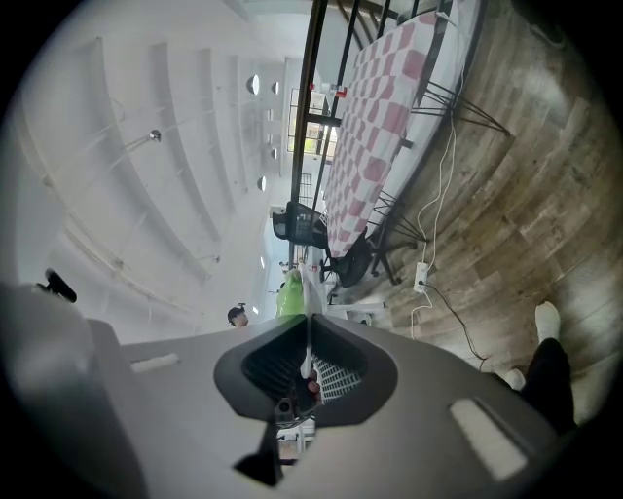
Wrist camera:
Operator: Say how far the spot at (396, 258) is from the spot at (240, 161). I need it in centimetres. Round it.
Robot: 616
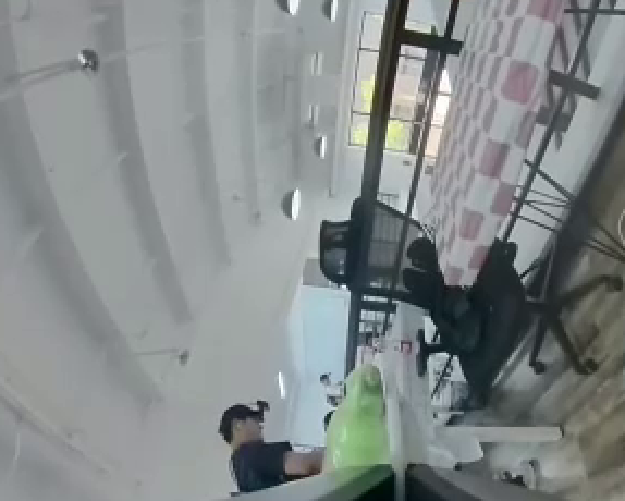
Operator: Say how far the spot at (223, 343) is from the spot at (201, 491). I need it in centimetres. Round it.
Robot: 213
